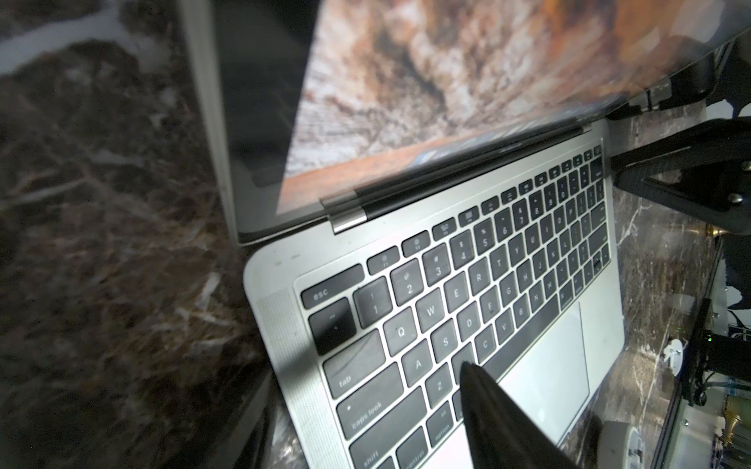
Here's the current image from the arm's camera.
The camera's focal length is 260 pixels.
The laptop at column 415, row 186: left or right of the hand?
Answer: For the laptop at column 415, row 186, it's right.
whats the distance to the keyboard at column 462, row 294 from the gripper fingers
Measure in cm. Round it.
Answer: I estimate 7 cm.
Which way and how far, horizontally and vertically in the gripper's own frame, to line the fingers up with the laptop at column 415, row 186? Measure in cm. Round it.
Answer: Move 2 cm to the right and 5 cm up.
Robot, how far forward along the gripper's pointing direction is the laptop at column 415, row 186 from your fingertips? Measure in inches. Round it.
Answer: Approximately 2 in.
